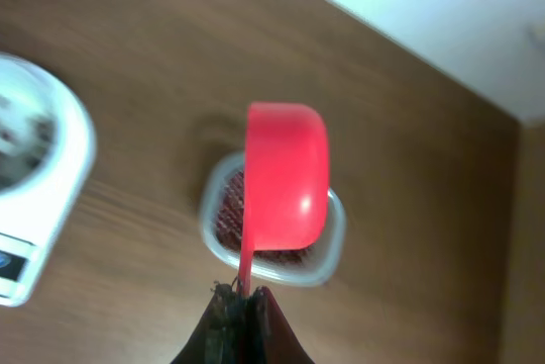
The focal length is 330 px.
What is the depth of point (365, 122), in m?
0.52
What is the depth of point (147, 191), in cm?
38.2
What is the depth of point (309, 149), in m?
0.10
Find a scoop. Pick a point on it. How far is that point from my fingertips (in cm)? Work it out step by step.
Where the fingertips would meet: pixel (247, 302), depth ~ 9.5 cm
Scoop: pixel (286, 148), depth ~ 9.6 cm
Ahead = object depth - fingertip depth = 9.6 - 9.5 = 0.1 cm
Right of the fingertips ~ 1.1 cm
Down from the fingertips ~ -4.5 cm
Distance = sqrt(ahead**2 + right**2 + down**2) = sqrt(0.1**2 + 1.1**2 + (-4.5)**2) = 4.6 cm
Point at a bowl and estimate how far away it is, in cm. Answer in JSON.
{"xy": [308, 273], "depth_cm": 36.2}
